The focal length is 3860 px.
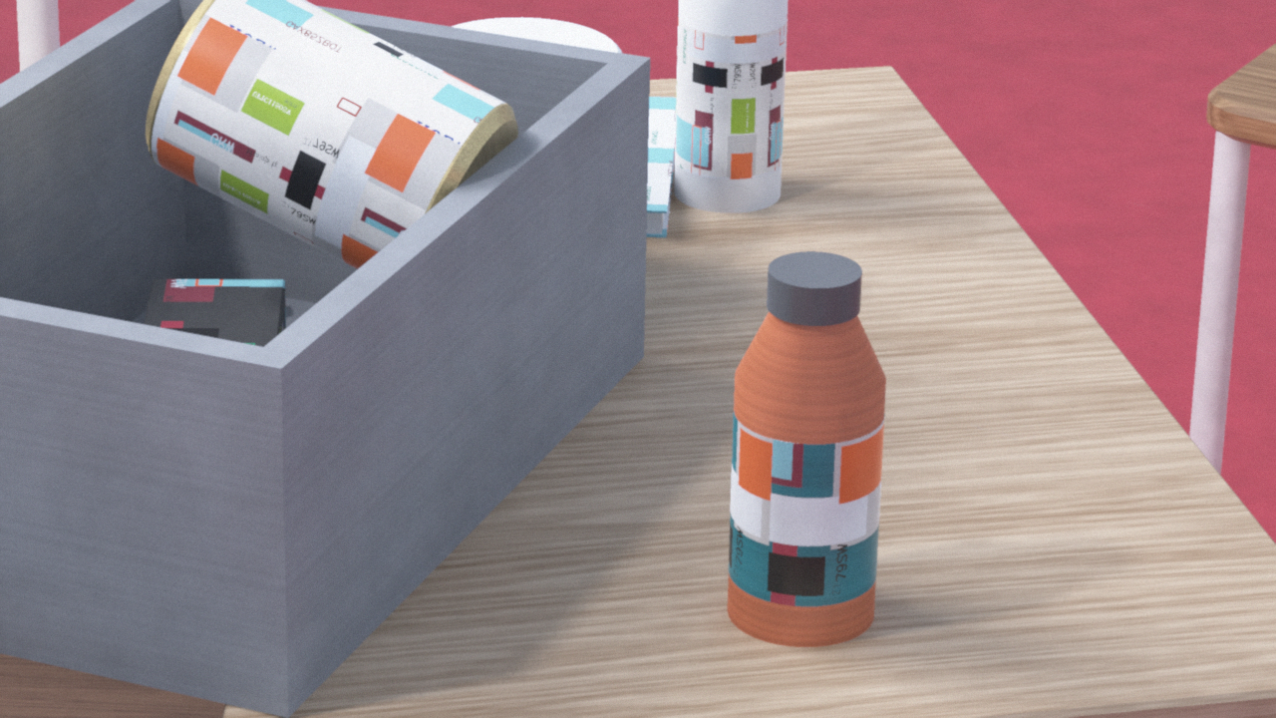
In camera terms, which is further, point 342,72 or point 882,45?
point 882,45

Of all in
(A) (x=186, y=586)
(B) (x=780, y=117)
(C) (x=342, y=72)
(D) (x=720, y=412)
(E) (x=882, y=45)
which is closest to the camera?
(A) (x=186, y=586)

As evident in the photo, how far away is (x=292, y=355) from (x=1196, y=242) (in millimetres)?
2878

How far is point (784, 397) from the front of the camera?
48.19 inches

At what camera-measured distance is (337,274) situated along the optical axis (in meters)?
1.486

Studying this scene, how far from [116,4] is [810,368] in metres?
3.437

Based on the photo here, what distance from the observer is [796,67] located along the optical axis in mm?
4415

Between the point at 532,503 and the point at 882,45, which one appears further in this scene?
the point at 882,45

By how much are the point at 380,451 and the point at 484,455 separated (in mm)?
92

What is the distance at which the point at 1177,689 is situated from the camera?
4.058 ft

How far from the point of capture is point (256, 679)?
47.51 inches

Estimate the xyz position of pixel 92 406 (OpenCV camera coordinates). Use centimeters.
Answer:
(-16.8, 1.5, 119.0)

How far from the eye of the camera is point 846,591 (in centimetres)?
125.4

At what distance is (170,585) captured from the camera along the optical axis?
3.954 feet

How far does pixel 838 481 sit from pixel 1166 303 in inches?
103.35

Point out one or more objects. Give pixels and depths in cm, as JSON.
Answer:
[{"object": "bottle", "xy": [806, 461], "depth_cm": 123.0}]

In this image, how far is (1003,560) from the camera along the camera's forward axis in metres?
1.316

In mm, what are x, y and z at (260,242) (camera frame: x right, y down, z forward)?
(-146, -45, 1494)
